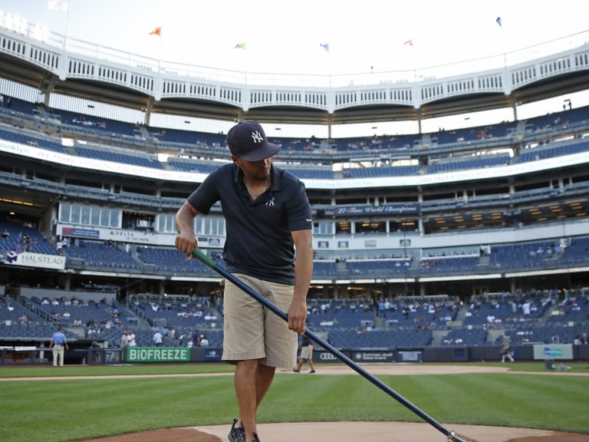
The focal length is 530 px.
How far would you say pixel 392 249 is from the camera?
54.3 m

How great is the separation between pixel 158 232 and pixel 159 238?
68 cm

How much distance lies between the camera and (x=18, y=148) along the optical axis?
42.5 meters

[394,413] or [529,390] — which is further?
[529,390]

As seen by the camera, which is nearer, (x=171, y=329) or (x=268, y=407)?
(x=268, y=407)

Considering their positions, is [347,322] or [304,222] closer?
[304,222]

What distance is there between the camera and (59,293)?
42.0 metres

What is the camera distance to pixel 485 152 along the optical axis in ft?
182

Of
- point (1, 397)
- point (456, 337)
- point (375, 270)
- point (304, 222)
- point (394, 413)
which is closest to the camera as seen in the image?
point (304, 222)

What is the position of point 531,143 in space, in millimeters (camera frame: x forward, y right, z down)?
(52877, 23862, -7845)

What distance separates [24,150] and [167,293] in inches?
725

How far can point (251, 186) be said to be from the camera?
4.68 m

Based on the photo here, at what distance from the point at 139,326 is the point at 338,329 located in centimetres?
1526

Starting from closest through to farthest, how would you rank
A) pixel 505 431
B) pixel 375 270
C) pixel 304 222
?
pixel 304 222 → pixel 505 431 → pixel 375 270

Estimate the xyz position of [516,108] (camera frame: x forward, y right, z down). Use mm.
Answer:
(55725, 23591, -11930)

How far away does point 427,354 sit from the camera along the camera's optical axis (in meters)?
35.5

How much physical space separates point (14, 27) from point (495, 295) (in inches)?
1893

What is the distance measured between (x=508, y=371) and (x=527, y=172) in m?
31.3

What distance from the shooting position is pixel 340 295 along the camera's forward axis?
180 feet

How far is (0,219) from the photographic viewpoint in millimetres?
45867

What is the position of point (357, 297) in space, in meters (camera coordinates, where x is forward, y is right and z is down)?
(54.71, 6.59, 7.93)

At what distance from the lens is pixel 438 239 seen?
53299mm

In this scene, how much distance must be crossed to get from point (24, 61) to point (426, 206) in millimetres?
39605
